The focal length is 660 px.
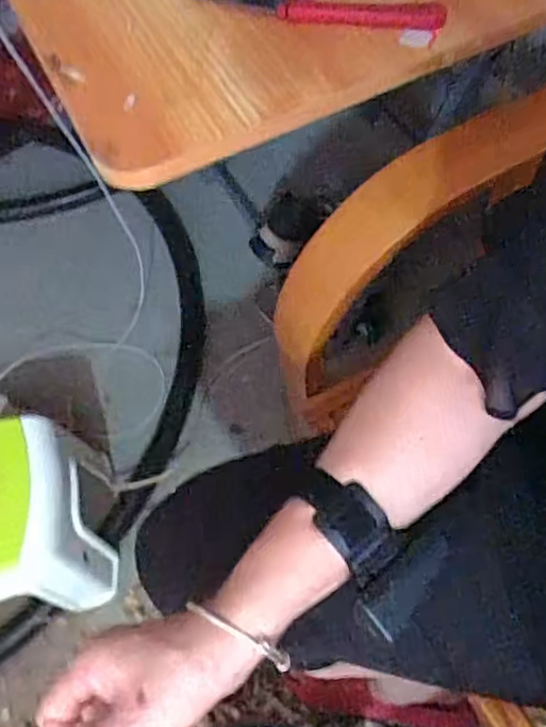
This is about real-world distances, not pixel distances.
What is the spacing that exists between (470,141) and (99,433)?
74.2cm

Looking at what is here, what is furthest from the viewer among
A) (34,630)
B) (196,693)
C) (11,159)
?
(11,159)

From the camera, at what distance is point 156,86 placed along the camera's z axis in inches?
18.06

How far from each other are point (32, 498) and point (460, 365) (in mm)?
607

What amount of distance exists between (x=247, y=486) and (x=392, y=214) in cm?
26.3

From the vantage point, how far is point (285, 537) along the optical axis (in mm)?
399

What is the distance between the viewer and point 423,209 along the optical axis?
529 millimetres

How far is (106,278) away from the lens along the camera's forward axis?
1409mm

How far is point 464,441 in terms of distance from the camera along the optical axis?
1.336 feet

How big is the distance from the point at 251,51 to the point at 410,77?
0.12m

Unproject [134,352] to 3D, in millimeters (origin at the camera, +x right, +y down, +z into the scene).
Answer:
(-236, -19, 1150)

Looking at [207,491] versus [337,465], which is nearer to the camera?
[337,465]

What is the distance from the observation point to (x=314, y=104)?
43.6 centimetres

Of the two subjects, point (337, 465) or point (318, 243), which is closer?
point (337, 465)

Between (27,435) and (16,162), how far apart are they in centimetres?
79.4

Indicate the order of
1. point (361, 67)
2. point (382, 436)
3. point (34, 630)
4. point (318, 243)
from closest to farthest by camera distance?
point (382, 436), point (361, 67), point (318, 243), point (34, 630)

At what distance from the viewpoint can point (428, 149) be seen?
535 millimetres

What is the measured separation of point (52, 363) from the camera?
110.3cm

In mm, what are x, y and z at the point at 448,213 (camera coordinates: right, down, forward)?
(146, -124, 534)

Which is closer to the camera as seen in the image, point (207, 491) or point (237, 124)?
point (237, 124)

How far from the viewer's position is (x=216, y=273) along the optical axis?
1169mm

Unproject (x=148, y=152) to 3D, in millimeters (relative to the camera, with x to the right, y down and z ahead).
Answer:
(-82, -138, 429)

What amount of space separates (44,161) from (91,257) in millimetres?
252
